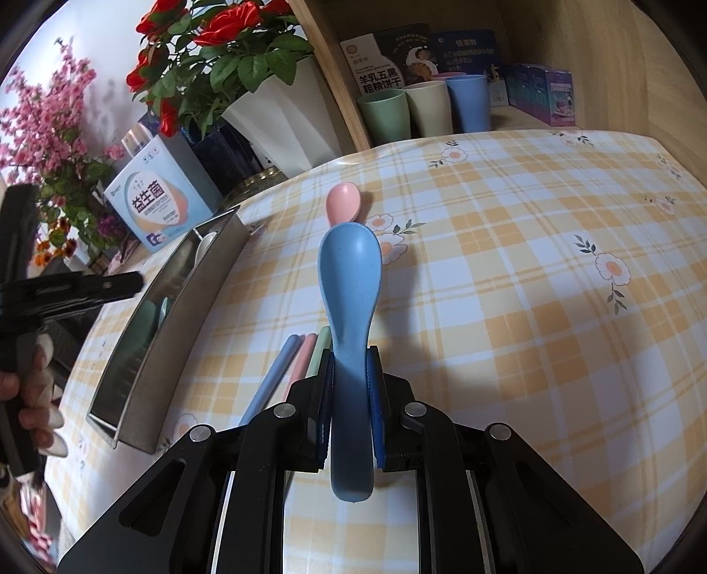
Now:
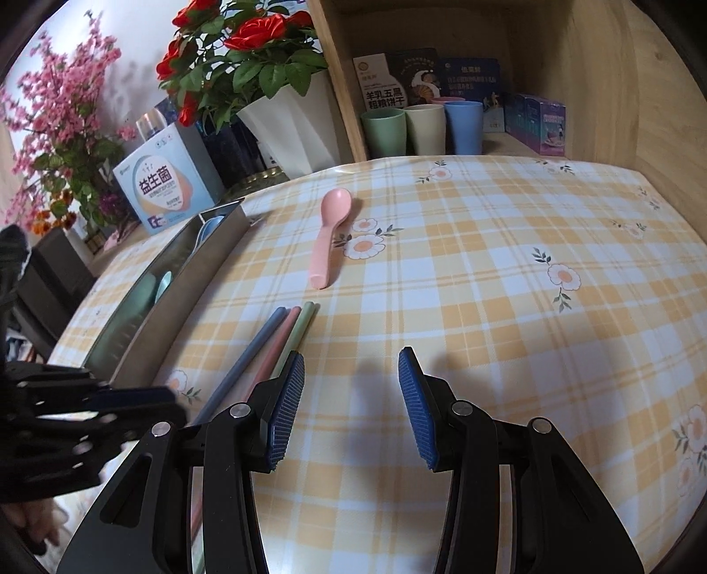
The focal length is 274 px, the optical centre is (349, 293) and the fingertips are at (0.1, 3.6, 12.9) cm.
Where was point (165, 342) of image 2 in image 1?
[170, 382]
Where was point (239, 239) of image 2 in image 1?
[239, 253]
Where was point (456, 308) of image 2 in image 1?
[503, 321]
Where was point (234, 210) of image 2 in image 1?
[230, 220]
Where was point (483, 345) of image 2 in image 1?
[538, 365]
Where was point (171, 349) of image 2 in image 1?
[177, 388]
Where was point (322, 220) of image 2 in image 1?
[329, 221]
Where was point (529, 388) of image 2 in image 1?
[592, 415]
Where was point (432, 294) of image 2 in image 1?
[472, 304]
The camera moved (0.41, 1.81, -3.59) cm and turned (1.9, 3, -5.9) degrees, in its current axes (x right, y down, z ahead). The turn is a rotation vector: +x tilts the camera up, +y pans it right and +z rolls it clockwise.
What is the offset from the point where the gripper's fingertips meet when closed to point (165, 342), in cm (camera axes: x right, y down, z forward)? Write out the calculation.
Match in image 1: (170, 382)
Lens distortion: too large to triangulate
Depth ≈ 21.0 cm
Right of the camera ≈ -17.0 cm
Down from the camera ≈ 4.6 cm
Offset = (right, down, depth) - fingertips = (-17.0, 4.6, 21.0) - (0.1, 3.6, 12.9) = (-17.1, 1.0, 8.1) cm
Would the fingertips close on that exact spot? no
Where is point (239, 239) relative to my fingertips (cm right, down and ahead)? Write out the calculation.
Match in image 1: (239, 253)
Lens distortion: too large to triangulate
Depth ≈ 32.6 cm
Right of the camera ≈ -14.0 cm
Down from the camera ≈ -6.9 cm
Offset = (right, down, depth) - fingertips = (-14.0, -6.9, 32.6) - (0.1, 3.6, 12.9) = (-14.1, -10.5, 19.7) cm
Would the fingertips close on that exact spot? no
